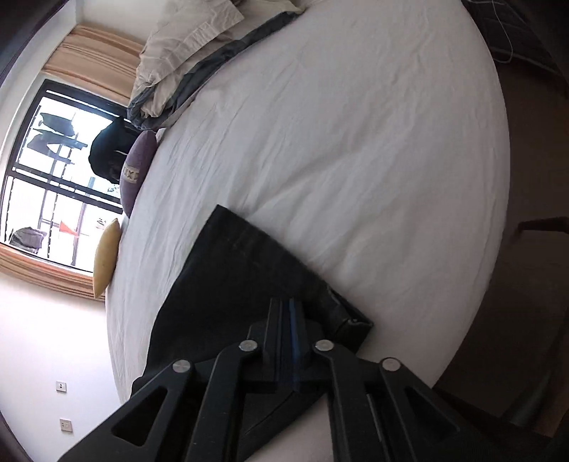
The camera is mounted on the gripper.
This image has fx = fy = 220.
Question: Is the yellow cushion seen at column 105, row 256 in excess of 130 cm from the lens?
Answer: no

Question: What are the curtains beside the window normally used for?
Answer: Blocking light and giving privacy

Question: farther from camera: point column 241, row 240 or the purple cushion seen at column 137, row 171? Reply in plain English.
Answer: The more distant is the purple cushion seen at column 137, row 171.

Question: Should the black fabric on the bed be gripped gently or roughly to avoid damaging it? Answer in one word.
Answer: Gently

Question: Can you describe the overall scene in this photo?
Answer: The tilted view shows a bed with a white sheet, and a piece of black fabric lies on it near the dark gripper fingers. Cushions and other bedding sit along the far edges of the bed. A bright window with curtains is on the left, with laundry apparently hanging outside.

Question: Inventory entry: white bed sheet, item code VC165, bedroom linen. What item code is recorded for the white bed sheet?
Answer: VC165

